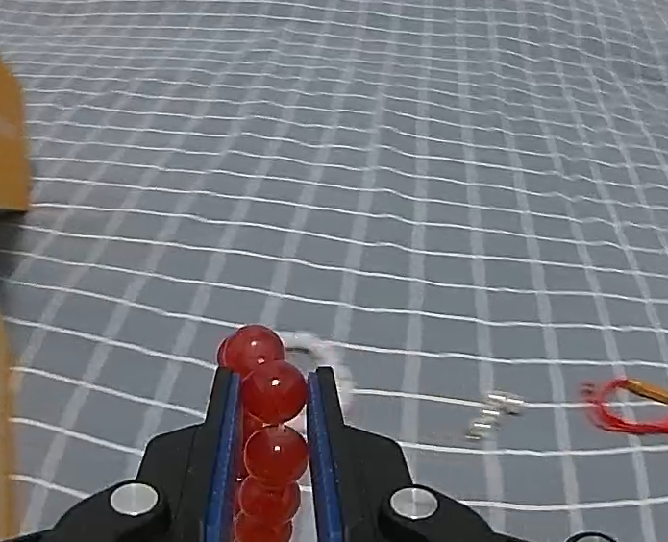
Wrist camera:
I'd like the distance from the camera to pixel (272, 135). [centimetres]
59.1 centimetres

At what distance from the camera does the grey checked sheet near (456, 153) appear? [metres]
0.591 metres

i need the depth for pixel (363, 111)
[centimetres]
63.9 centimetres

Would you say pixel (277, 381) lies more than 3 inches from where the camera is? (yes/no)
yes

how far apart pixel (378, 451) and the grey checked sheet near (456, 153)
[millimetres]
533 millimetres

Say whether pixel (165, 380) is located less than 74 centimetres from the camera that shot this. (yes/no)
yes

